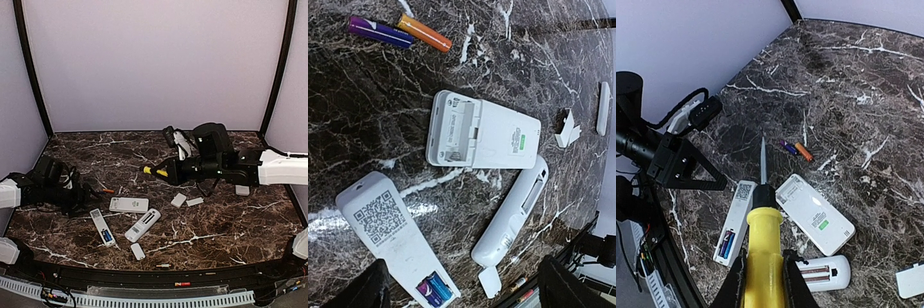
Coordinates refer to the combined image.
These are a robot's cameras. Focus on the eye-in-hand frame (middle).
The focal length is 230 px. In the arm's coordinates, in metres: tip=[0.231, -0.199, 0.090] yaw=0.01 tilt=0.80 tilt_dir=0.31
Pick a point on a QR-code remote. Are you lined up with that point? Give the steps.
QR-code remote: at (389, 235)
Where the gripper would land, going straight down: (400, 225)
Gap right in the picture: about -0.008 m
Gap up in the picture: about -0.004 m
Picture right, in the arm's axes = (cos(yaw), sin(yaw)) = (cos(0.01), sin(0.01)) = (1.000, 0.010)
Picture up, in the arm's axes = (-sin(yaw), cos(yaw)) = (-0.010, 1.000)
Move = gap right * picture right + gap up * picture up = -0.008 * (1.000, 0.010) + (-0.004) * (-0.010, 1.000) = (-0.008, -0.004) m
Target = tip + move = (0.231, -0.199) + (-0.008, -0.004) = (0.223, -0.203) m
Distance to move = sqrt((-0.008)^2 + (-0.004)^2) = 0.009 m
Lined up (within 0.02 m)? 0.009 < 0.02, so yes
